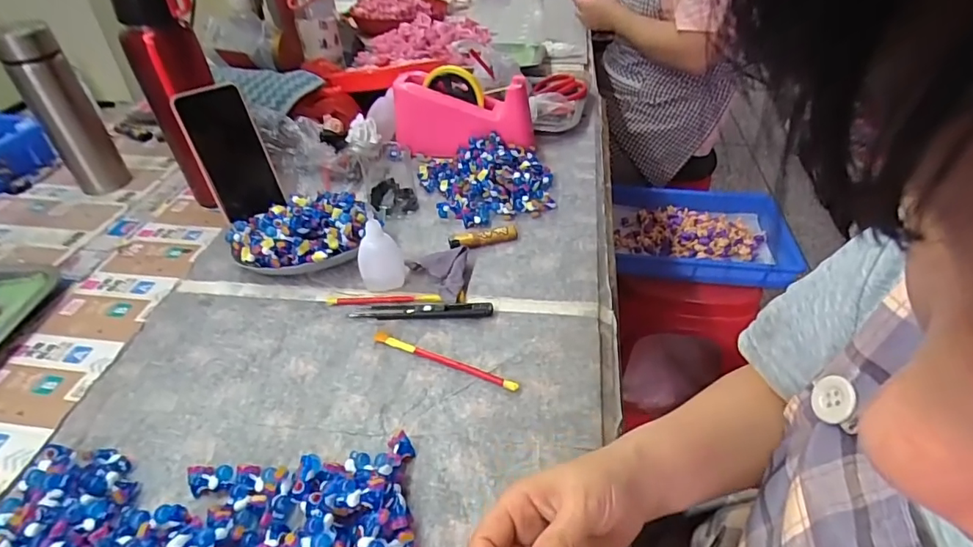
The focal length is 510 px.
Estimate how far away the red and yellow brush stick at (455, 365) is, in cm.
45.4
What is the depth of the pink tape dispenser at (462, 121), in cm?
72.0
